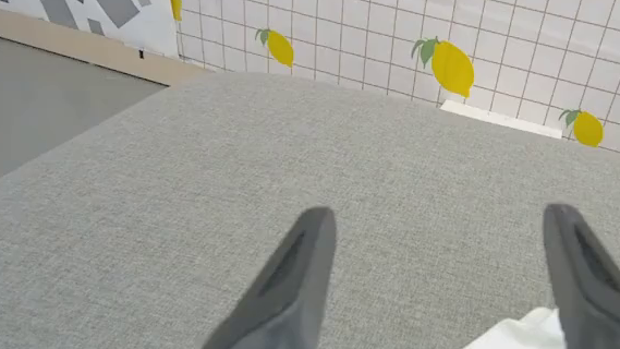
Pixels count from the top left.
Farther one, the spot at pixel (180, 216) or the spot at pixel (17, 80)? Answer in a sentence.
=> That's the spot at pixel (17, 80).
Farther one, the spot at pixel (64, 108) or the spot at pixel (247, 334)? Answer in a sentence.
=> That's the spot at pixel (64, 108).
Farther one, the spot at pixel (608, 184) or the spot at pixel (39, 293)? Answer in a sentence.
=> That's the spot at pixel (608, 184).
